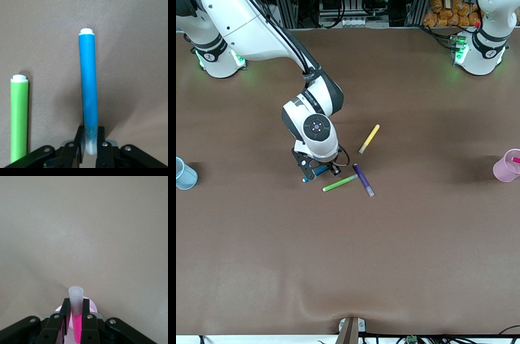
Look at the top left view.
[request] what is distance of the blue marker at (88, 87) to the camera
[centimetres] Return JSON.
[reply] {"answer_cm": 13.2}
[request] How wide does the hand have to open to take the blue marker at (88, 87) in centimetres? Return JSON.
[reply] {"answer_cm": 1.5}
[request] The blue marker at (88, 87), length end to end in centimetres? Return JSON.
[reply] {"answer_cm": 13.2}
